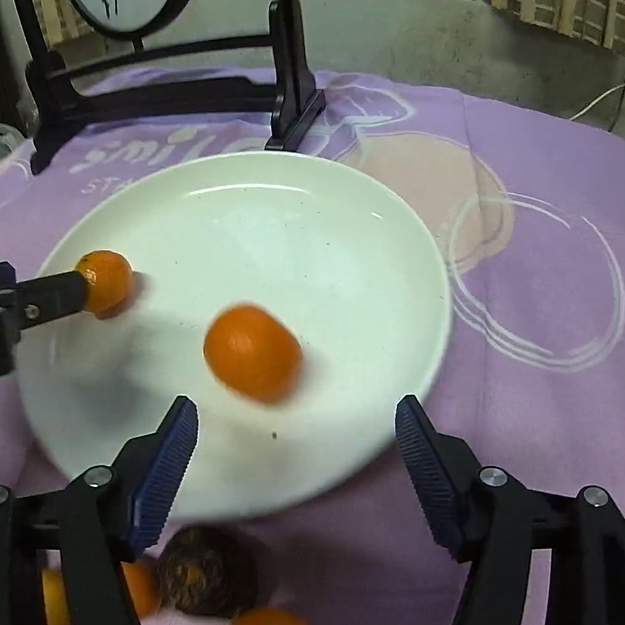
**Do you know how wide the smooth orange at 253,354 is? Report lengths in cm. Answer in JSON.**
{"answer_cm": 4.5}

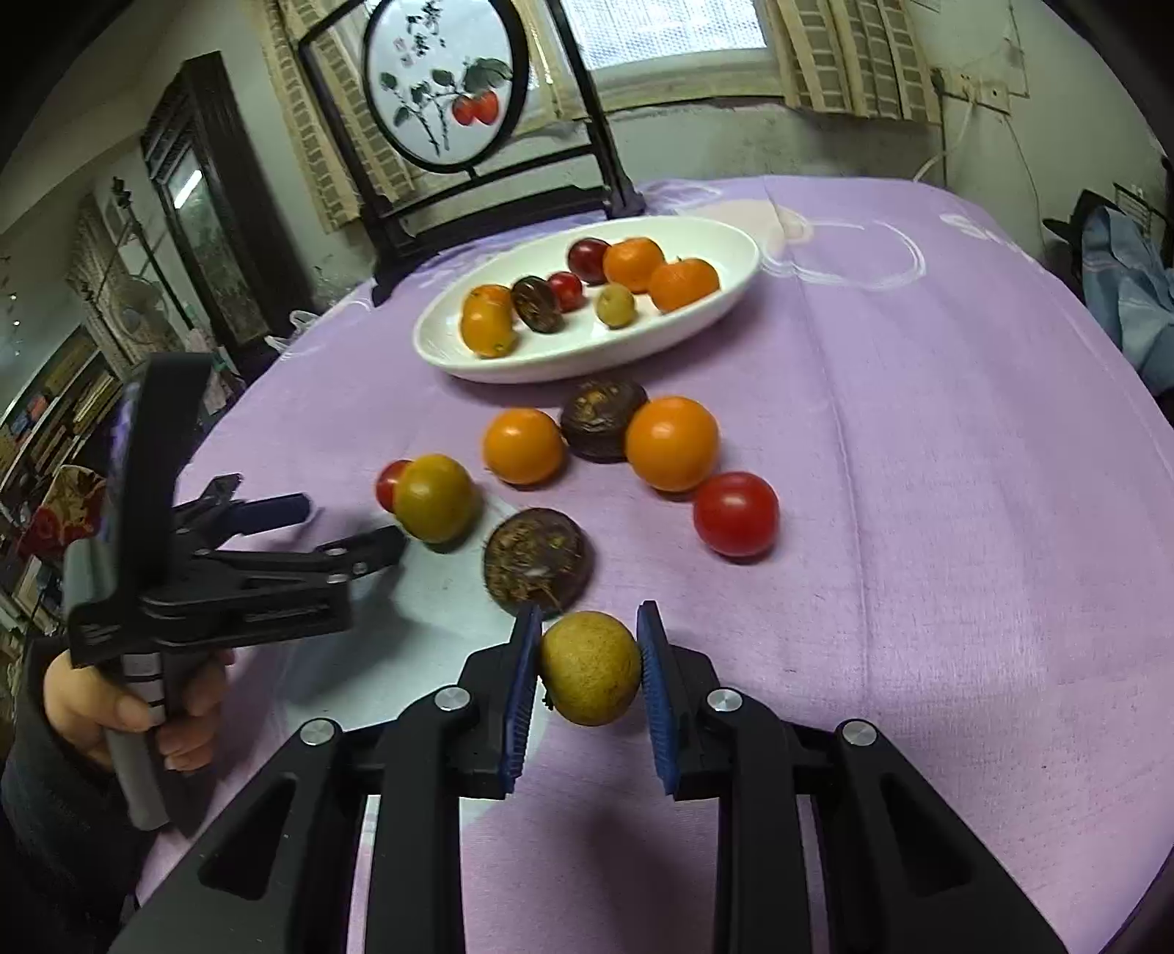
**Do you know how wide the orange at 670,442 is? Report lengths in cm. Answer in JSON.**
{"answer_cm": 3.6}

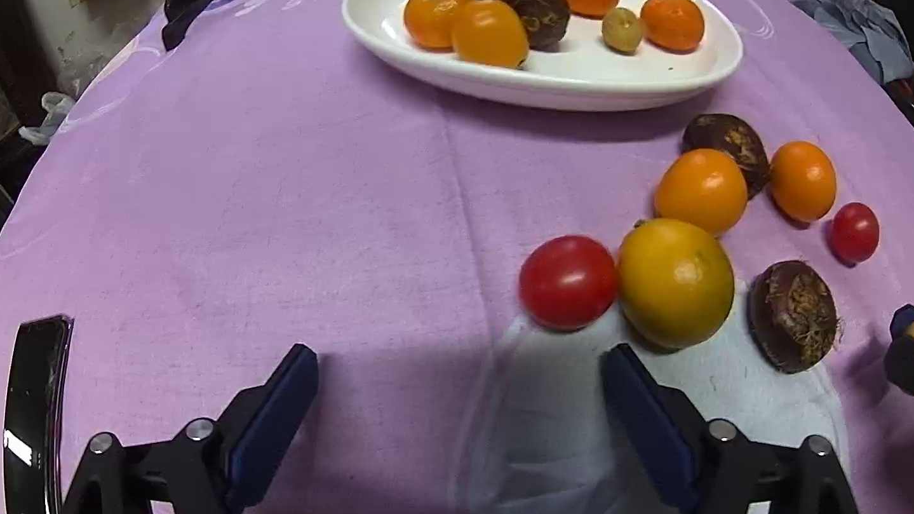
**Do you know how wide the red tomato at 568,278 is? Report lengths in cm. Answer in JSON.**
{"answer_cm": 2.9}

